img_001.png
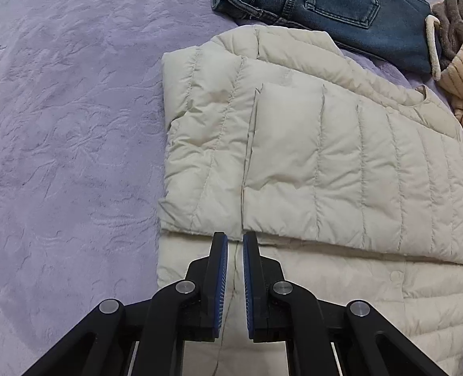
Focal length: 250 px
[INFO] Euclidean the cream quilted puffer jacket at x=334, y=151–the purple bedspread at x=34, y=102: 12 in
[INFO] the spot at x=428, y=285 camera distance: 7 in
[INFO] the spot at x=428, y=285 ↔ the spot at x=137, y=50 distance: 16 in
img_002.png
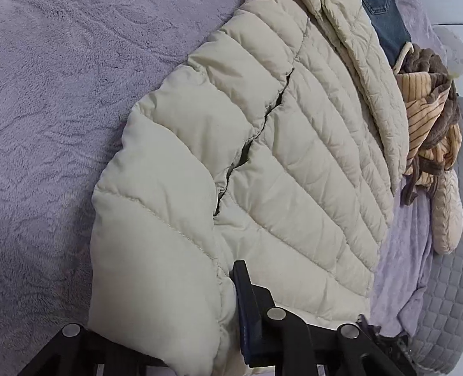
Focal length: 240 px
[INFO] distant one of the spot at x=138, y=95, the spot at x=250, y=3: The spot at x=250, y=3
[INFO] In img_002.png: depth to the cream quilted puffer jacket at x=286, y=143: 6 in
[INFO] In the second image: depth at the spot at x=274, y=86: 5 in
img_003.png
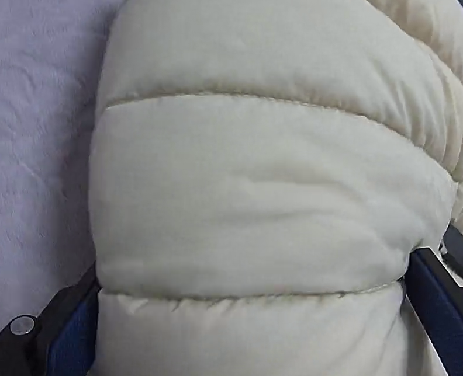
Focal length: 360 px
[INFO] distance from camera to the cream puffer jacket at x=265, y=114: 3 in
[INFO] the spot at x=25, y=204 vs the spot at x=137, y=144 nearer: The spot at x=137, y=144
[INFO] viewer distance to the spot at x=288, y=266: 3 in
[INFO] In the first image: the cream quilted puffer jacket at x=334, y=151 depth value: 7 in
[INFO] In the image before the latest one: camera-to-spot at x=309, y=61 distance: 7 in
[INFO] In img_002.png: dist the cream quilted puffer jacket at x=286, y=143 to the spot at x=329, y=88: 3 in
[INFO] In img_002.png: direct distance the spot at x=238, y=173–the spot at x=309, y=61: 5 in
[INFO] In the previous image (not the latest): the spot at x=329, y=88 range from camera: 7 in
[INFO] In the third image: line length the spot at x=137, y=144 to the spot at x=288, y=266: 2 in
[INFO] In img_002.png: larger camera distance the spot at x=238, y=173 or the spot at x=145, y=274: The spot at x=238, y=173
